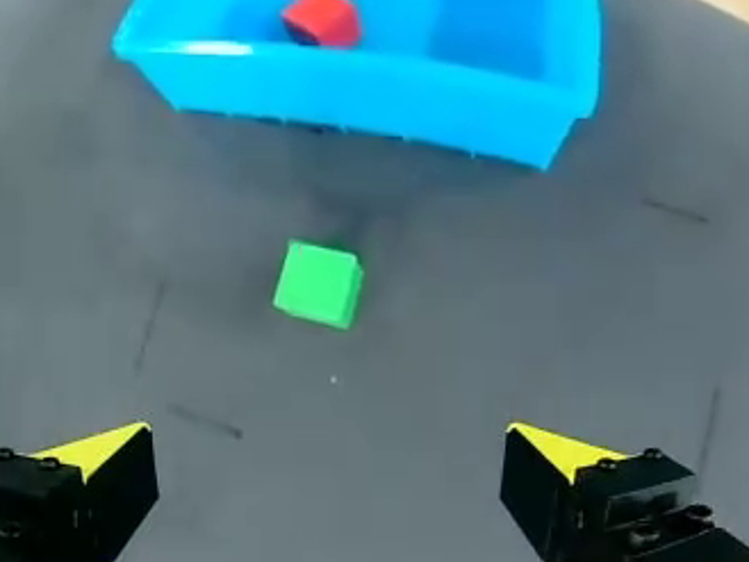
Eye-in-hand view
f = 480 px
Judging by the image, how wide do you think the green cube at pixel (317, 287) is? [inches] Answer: Approx. 1.4 in
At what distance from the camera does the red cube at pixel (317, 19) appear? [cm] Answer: Approx. 23.4 cm
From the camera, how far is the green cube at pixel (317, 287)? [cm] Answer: Approx. 20.4 cm
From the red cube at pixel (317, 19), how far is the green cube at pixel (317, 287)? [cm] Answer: Approx. 14.4 cm
